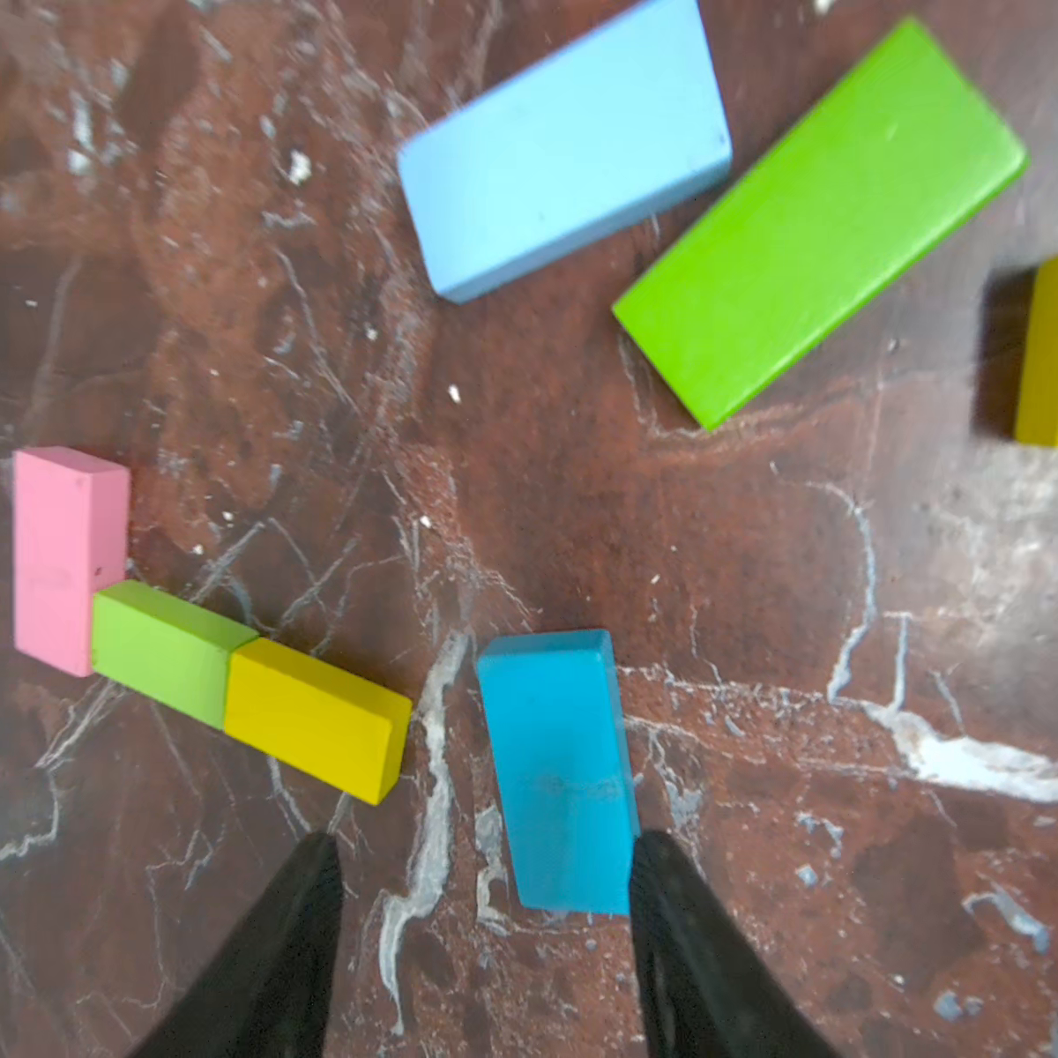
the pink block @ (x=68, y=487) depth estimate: 6.6 inches
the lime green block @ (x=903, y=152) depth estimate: 3.8 inches
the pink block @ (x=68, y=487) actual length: 2.5 inches
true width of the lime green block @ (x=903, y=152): 1.2 inches
